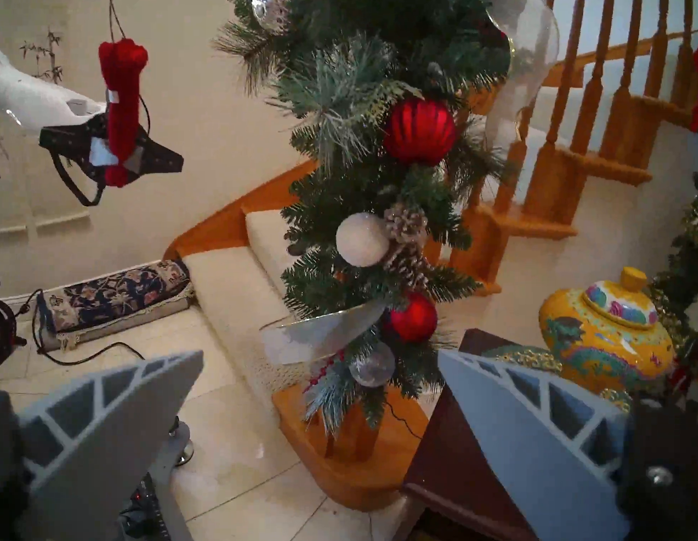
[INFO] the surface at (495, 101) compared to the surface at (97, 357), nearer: surface at (495, 101)
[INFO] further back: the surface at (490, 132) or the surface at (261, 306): surface at (261, 306)
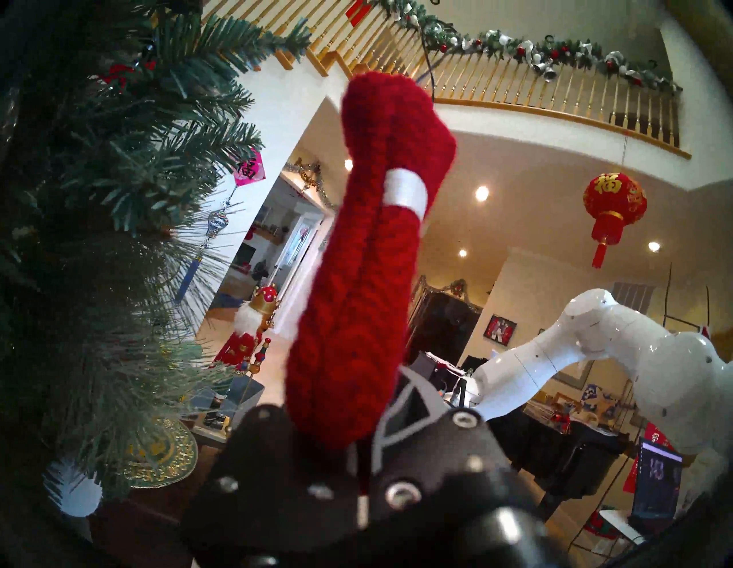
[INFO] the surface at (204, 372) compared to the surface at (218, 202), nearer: surface at (204, 372)
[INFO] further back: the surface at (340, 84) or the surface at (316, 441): surface at (340, 84)
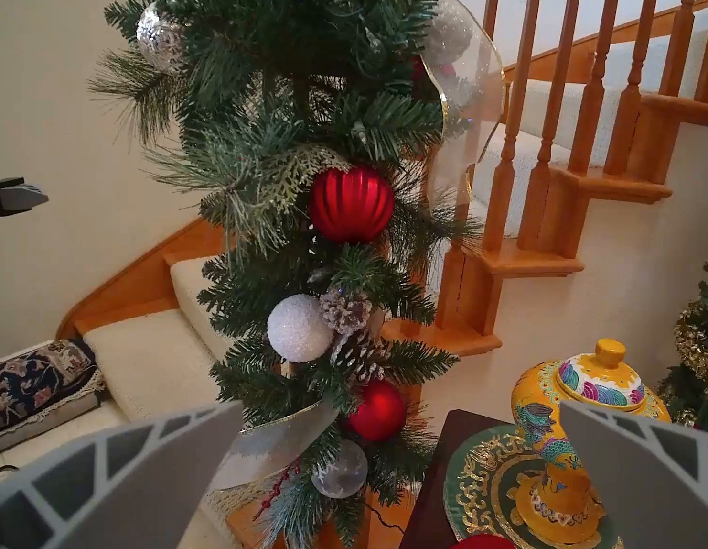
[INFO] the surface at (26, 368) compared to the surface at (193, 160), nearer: surface at (193, 160)
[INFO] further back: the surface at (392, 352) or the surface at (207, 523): surface at (207, 523)
